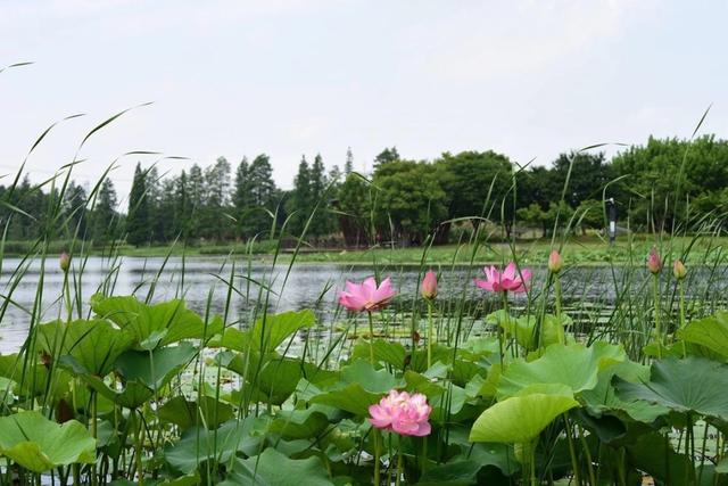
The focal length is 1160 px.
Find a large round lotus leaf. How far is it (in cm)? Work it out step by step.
Pixel: (155, 320)
Opposite edges: (91, 307), (221, 331)
Apparent span = √((221 - 91)² + (331 - 307)²) = 132 px
Physical span ≈ 46.0 cm
Depth = focal length · physical span / apparent span = 1160 · 46.0 / 132 = 404.2 cm
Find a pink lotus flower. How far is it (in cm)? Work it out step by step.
Pixel: (402, 413)
Opposite edges: (369, 410), (429, 417)
Apparent span = √((429 - 369)² + (417 - 410)²) = 60 px
Physical span ≈ 18.2 cm
Depth = focal length · physical span / apparent span = 1160 · 18.2 / 60 = 351.9 cm
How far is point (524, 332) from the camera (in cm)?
449.7
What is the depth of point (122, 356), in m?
3.948
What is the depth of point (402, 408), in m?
3.489
